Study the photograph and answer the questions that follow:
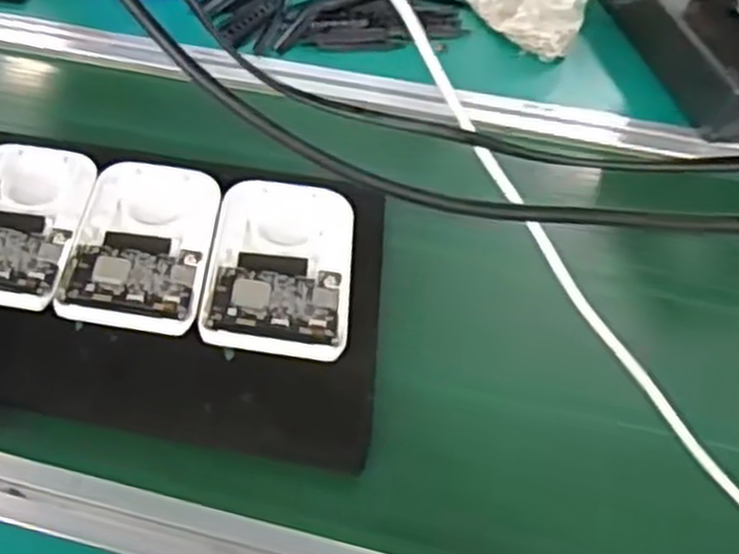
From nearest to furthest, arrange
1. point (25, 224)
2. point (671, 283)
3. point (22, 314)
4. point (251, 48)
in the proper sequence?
1. point (22, 314)
2. point (25, 224)
3. point (671, 283)
4. point (251, 48)

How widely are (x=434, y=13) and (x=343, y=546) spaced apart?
566mm

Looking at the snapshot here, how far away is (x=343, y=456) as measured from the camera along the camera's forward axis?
0.521m

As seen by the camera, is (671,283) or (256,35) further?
(256,35)

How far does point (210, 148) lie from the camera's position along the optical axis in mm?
810

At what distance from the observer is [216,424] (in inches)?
20.46

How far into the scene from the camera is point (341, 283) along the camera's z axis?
1.901 feet

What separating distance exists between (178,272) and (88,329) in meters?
0.076

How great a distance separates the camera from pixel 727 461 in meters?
0.619

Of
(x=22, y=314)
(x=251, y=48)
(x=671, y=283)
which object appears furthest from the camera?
(x=251, y=48)

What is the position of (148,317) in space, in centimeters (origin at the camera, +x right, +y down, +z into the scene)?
(-14.6, 2.7, 52.5)

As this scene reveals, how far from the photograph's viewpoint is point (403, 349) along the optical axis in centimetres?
56.0

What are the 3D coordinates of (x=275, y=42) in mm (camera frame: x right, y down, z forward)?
(-91, -223, 779)

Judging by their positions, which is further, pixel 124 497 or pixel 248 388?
pixel 248 388

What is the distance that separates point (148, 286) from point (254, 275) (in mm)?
76

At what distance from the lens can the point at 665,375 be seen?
2.097 feet

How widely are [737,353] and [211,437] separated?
1.223ft

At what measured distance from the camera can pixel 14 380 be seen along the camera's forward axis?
51.0 cm

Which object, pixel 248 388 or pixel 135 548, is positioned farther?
pixel 248 388

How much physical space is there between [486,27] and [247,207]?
0.368 meters

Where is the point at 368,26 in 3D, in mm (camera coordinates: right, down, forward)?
(-5, -244, 817)

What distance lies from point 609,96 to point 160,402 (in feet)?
1.715

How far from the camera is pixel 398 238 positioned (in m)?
0.639
